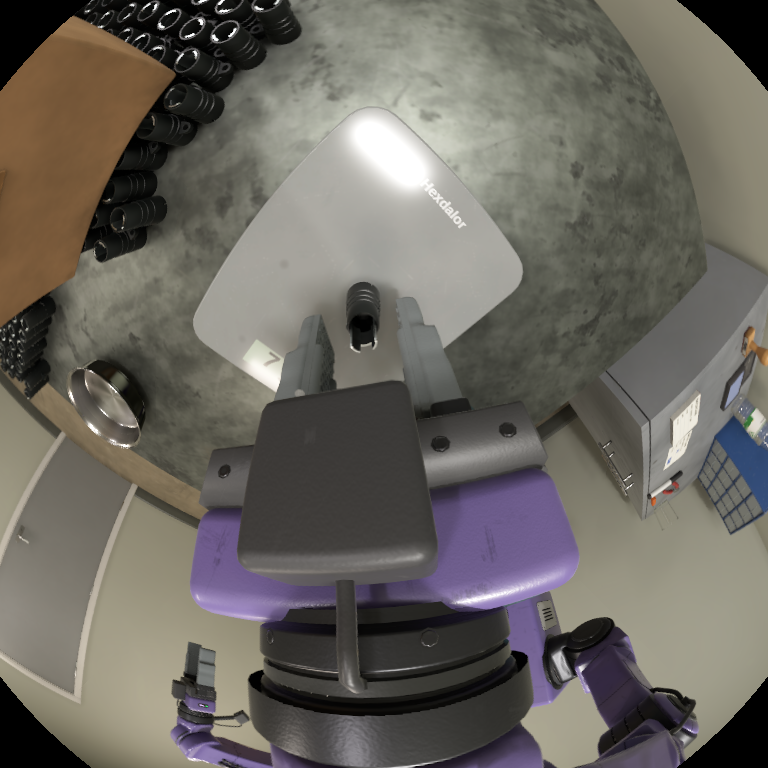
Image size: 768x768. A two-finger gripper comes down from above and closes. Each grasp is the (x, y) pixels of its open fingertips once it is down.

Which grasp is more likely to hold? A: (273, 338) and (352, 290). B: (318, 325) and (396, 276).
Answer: B

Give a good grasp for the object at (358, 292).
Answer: [[329, 312], [397, 311]]

